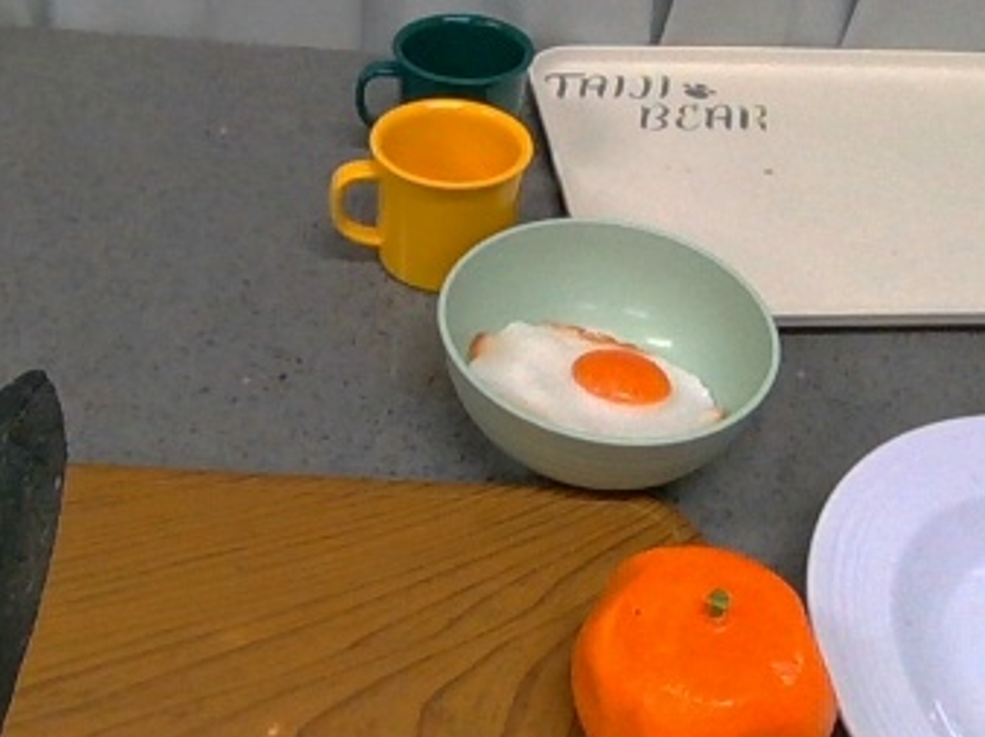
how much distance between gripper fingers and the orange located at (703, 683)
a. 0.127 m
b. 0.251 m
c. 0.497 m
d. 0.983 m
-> b. 0.251 m
